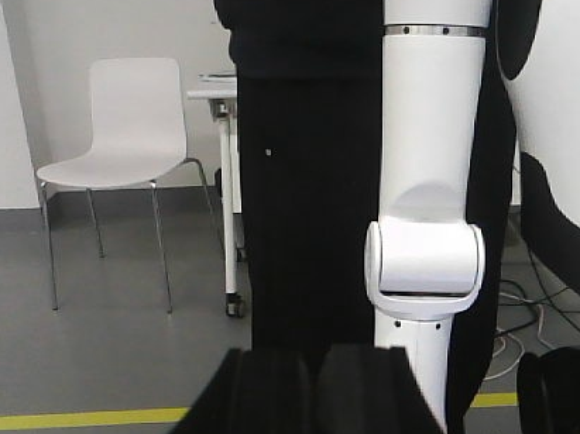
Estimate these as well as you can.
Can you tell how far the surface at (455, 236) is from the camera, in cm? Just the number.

58.5

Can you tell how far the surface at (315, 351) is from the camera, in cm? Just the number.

91.7

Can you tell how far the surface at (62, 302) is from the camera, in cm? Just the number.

255.3

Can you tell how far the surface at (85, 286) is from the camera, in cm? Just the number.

266.9

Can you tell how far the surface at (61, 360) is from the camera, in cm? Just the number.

214.7

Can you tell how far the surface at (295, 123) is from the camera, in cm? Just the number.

83.2

